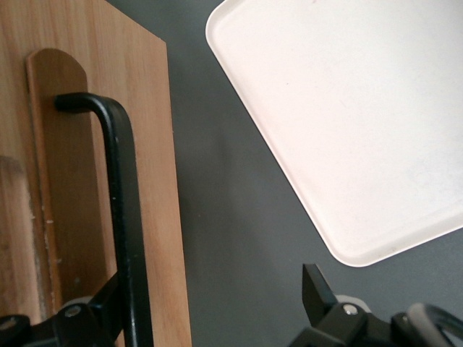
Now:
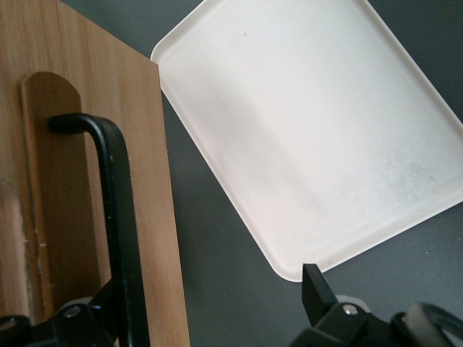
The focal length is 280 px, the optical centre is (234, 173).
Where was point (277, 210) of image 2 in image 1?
[338, 192]
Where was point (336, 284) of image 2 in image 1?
[397, 271]
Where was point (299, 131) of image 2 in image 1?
[369, 110]
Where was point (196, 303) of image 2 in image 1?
[242, 283]
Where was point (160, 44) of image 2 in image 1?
[217, 10]
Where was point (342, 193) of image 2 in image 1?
[412, 177]
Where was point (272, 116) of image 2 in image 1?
[339, 92]
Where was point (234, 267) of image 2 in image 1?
[286, 249]
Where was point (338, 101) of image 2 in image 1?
[416, 78]
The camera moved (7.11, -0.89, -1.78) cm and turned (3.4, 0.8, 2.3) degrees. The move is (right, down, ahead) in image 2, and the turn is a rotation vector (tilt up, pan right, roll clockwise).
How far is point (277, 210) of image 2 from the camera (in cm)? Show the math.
In image 1: (338, 192)
Lens distortion: small
Without the rotation = (338, 192) rotated by (-3.4, -0.8, -2.3) degrees = (335, 205)
Disparity in x = 335 − 277 = 58 px
Pixels from centre = 335 − 234 = 101 px
Depth = (focal length × move right − pixels from centre × move ahead) ÷ disparity = (280 × 7.11 − 101 × (-1.78)) ÷ 58 = (1990.8 − (-179.78)) ÷ 58 = 2170.58 ÷ 58 = 37.4 cm
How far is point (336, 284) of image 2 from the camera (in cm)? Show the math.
In image 1: (397, 271)
Lens distortion: small
Without the rotation = (397, 271) rotated by (-3.4, -0.8, -2.3) degrees = (400, 282)
Disparity in x = 400 − 336 = 64 px
Pixels from centre = 400 − 234 = 166 px
Depth = (focal length × move right − pixels from centre × move ahead) ÷ disparity = (280 × 7.11 − 166 × (-1.78)) ÷ 64 = (1990.8 − (-295.48)) ÷ 64 = 2286.28 ÷ 64 = 35.7 cm
